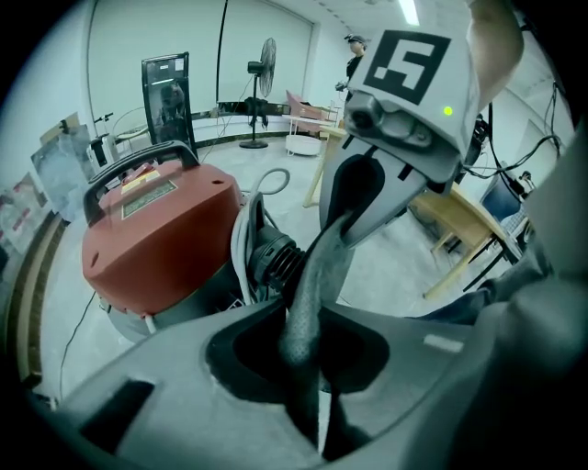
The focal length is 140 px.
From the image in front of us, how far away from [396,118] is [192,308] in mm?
233

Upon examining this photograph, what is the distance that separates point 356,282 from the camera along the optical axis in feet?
1.882

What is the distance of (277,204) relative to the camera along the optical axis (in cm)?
88.7

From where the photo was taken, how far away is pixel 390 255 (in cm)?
70.0

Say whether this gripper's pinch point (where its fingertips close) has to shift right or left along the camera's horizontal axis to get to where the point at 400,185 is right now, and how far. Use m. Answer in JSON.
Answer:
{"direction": "right", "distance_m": 0.069}

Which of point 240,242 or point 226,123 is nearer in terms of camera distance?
point 240,242

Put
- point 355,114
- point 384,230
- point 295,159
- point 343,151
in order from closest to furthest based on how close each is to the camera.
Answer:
point 355,114 → point 343,151 → point 384,230 → point 295,159

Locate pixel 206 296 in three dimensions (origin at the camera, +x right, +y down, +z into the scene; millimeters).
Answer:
(-85, 64, 114)

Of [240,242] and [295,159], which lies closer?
[240,242]

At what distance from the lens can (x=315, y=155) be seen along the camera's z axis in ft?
5.762

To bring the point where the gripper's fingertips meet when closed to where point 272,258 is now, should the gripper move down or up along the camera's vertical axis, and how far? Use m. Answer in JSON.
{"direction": "up", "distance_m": 0.029}

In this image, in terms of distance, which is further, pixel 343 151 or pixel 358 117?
pixel 343 151

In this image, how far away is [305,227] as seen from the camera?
771mm

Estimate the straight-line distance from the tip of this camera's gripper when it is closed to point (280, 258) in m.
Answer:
0.037

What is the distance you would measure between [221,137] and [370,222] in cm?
255.5

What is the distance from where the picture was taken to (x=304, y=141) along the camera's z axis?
153.1cm

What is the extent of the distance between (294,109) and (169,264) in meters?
2.920

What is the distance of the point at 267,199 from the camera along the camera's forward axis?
2.972 ft

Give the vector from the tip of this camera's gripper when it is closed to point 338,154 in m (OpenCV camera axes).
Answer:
(0.038, -0.132, 0.019)

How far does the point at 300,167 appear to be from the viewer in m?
1.376

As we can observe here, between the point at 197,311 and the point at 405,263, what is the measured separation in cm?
93.9

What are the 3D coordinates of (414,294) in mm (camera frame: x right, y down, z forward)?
(619, 328, 540)

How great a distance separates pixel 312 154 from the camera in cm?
165.7

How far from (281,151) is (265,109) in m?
1.182

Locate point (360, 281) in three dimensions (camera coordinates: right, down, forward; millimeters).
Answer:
(306, 234, 580)

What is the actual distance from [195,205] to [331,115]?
12.750ft

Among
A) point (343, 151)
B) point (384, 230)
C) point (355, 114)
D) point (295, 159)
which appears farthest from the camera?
point (295, 159)
